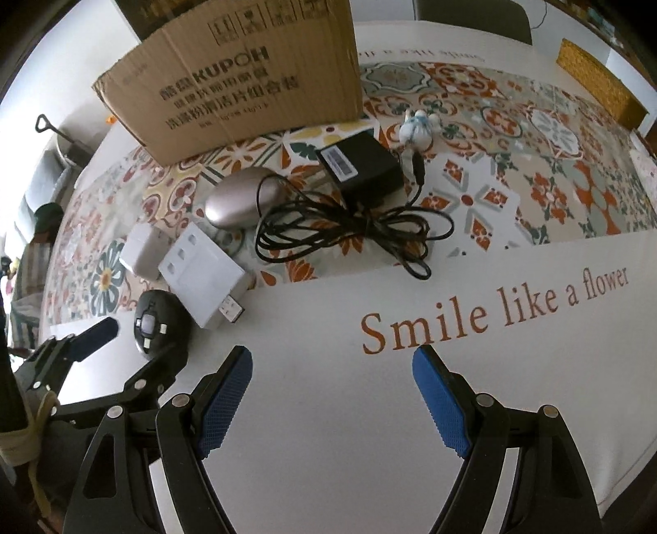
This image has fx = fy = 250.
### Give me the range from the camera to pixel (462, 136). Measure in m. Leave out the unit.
0.180

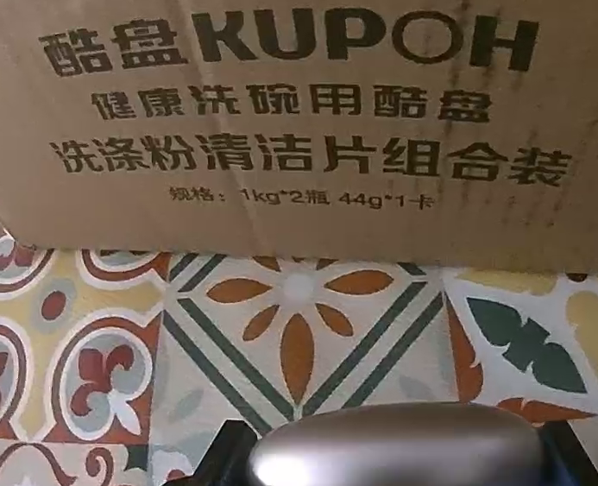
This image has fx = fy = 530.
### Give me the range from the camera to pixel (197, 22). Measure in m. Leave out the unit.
0.099

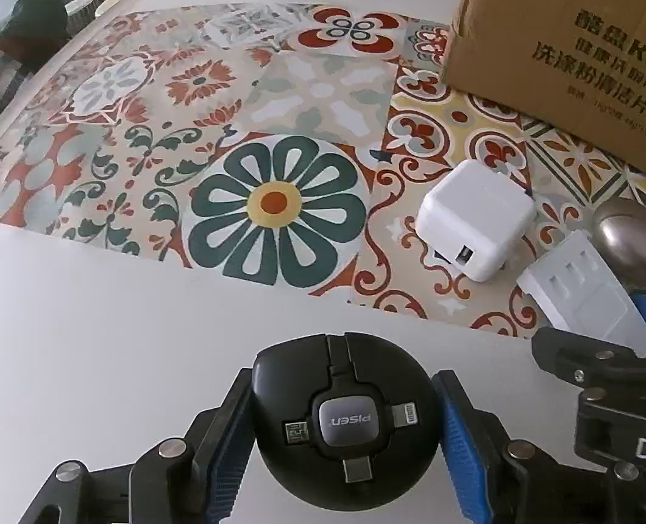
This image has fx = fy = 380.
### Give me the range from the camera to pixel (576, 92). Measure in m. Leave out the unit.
0.181

